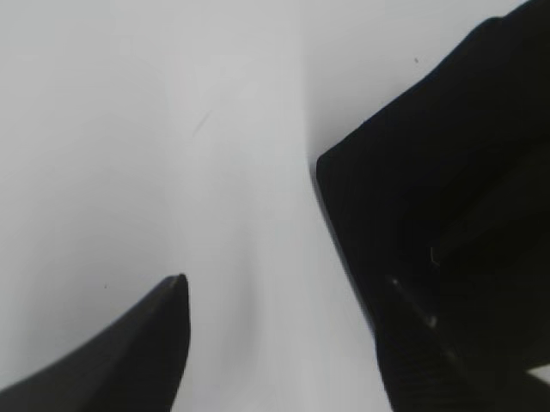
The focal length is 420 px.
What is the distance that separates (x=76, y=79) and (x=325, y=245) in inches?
8.28

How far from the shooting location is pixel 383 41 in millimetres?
371

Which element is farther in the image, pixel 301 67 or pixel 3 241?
pixel 301 67

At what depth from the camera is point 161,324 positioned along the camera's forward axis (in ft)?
0.305

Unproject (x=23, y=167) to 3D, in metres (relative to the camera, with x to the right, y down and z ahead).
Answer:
(-0.163, -0.017, 0.273)

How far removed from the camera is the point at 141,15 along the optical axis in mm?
328

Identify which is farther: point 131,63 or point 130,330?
point 131,63

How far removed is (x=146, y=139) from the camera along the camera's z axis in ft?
0.952

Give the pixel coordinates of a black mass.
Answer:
(430, 172)

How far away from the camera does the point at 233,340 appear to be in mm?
251

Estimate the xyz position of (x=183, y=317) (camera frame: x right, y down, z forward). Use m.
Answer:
(-0.025, 0.032, 0.111)

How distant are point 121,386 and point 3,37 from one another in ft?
1.063

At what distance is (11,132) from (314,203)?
0.207m

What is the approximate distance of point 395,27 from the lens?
380 mm

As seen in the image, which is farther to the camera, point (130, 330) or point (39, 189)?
point (39, 189)

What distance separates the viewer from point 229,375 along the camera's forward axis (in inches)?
9.60

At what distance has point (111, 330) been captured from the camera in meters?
0.087

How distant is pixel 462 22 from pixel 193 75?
25.8 centimetres
